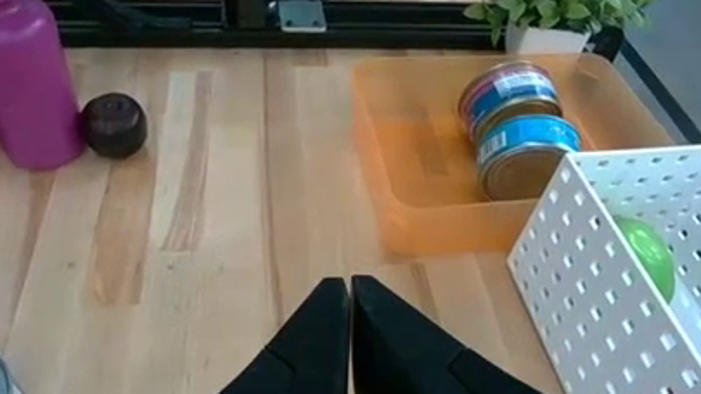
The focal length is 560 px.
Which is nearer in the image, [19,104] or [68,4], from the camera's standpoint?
[19,104]

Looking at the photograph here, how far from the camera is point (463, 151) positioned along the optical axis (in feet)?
1.81

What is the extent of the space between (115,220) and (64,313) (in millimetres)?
90

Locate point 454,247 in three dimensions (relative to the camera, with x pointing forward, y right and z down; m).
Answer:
(0.457, 0.082, 0.041)

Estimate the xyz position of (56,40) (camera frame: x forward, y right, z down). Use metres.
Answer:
(0.419, -0.227, -0.121)

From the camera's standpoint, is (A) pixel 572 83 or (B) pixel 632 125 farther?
(A) pixel 572 83

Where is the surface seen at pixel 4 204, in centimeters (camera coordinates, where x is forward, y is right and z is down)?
(44.3, -28.7, 0.6)

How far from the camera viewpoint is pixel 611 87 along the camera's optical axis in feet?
1.83

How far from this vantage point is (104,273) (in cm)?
41.1

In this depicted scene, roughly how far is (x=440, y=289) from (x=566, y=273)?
96 millimetres

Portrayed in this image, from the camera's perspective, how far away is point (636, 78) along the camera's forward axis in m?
2.24

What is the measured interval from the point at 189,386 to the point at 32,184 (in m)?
0.24

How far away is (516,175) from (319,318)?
0.40 metres

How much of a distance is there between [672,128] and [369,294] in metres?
2.25

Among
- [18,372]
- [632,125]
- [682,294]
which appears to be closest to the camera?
[18,372]

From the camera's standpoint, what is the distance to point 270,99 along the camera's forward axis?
1.878 ft

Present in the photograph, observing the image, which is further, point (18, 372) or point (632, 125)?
point (632, 125)

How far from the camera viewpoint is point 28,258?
1.352 feet

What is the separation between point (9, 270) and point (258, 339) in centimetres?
19.8

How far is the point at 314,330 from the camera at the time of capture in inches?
3.13

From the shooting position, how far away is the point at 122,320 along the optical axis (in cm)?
38.8

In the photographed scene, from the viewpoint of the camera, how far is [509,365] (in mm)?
403

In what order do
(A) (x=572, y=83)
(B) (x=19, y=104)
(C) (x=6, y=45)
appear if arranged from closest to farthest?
(C) (x=6, y=45) < (B) (x=19, y=104) < (A) (x=572, y=83)
